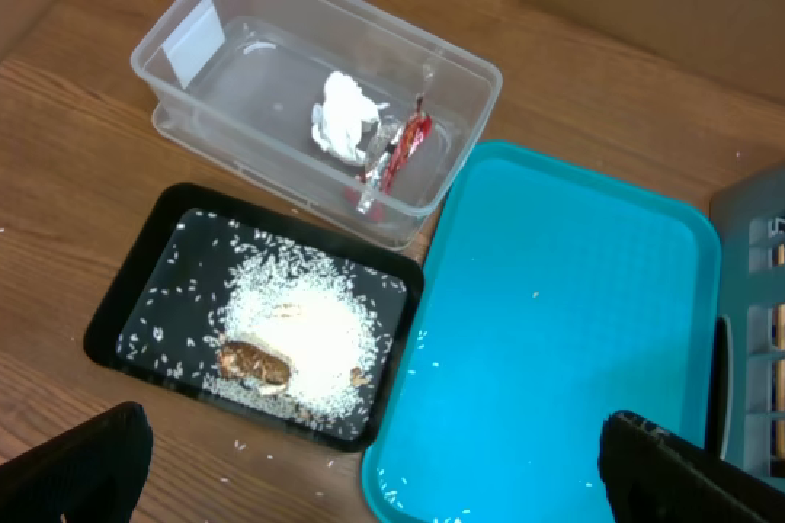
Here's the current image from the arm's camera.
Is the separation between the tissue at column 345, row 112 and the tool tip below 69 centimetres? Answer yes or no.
Yes
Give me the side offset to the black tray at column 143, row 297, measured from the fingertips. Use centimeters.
Left 22.4 centimetres
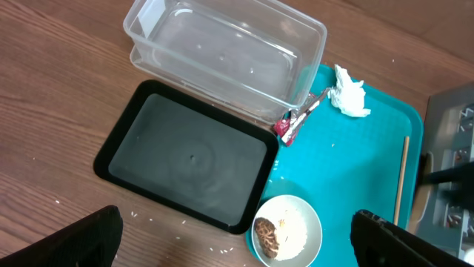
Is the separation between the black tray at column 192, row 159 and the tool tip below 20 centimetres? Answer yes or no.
No
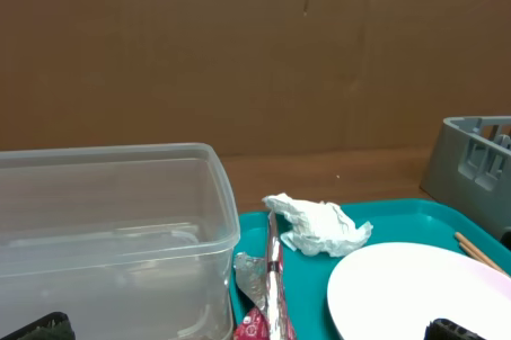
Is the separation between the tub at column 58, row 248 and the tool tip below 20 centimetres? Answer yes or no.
No
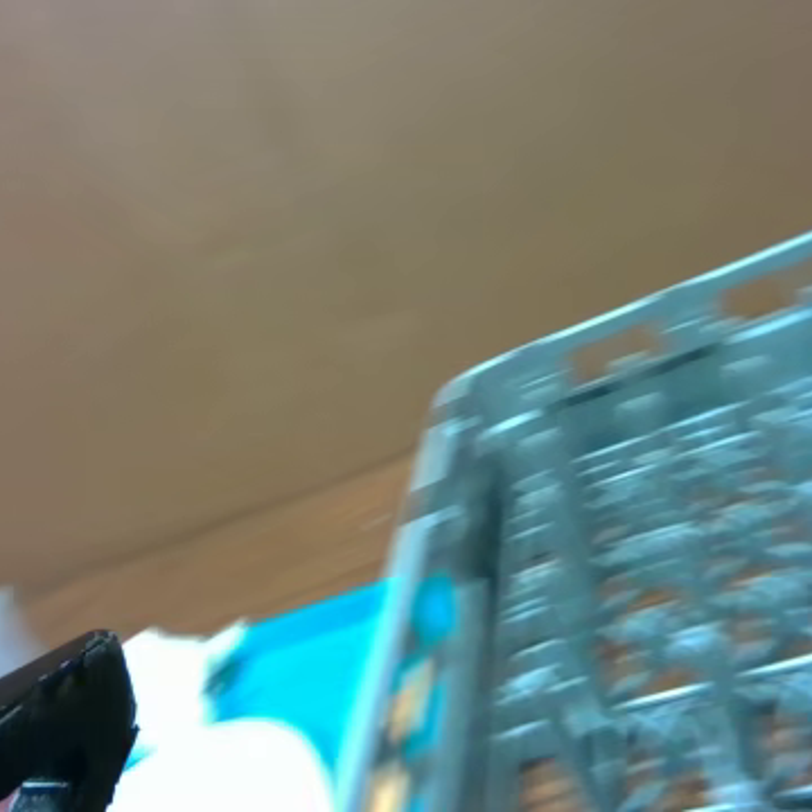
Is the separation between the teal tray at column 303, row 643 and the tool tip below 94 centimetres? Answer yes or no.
Yes
